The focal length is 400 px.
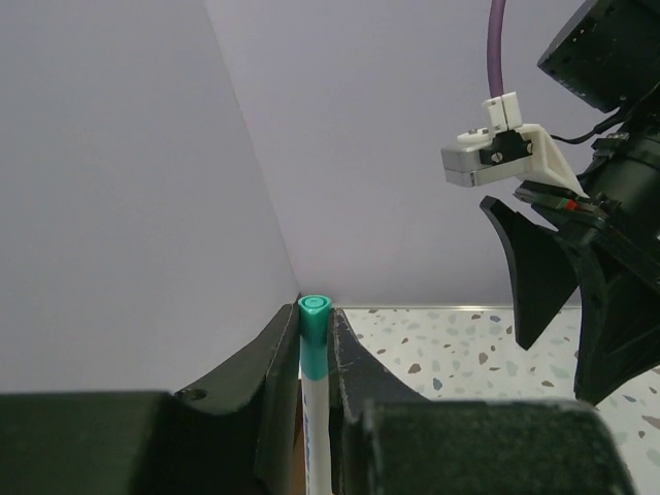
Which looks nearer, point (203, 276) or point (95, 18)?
point (95, 18)

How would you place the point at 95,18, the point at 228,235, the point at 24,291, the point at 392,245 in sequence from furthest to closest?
the point at 392,245 → the point at 228,235 → the point at 95,18 → the point at 24,291

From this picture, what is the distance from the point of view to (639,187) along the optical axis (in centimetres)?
22.0

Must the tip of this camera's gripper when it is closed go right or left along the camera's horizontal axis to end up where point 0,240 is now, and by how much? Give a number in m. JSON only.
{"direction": "left", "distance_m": 0.243}

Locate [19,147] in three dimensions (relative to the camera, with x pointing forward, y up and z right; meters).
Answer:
(0.311, 0.080, -0.249)

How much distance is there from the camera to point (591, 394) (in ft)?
0.783

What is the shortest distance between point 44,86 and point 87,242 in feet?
0.442

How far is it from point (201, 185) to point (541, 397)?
0.483 m

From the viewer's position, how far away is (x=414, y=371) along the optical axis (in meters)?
0.529

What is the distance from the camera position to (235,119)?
596 mm

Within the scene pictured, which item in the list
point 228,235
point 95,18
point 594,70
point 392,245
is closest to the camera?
point 594,70

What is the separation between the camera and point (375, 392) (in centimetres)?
7.5

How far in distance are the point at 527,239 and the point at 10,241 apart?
0.389 metres

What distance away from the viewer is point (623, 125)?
0.797 ft

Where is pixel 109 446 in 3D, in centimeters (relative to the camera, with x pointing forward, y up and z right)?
(3.1, -1.5, -1.7)

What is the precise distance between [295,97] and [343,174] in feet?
0.437

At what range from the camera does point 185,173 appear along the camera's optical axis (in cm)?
48.7

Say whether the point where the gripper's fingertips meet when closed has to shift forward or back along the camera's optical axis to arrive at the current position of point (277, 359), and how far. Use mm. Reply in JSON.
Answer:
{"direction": "back", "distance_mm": 54}

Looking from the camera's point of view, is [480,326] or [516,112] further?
[480,326]

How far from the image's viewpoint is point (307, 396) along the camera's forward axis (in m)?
0.157

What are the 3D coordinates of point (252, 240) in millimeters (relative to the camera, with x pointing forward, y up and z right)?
(621, 15, -130)

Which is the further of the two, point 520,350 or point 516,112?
point 520,350

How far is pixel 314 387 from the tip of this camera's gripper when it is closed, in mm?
28

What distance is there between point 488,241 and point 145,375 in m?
0.492

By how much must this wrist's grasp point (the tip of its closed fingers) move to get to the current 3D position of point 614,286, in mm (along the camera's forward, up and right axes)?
(63, 6, 156)

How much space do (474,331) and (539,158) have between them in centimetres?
39.1

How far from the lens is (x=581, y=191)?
0.225 m
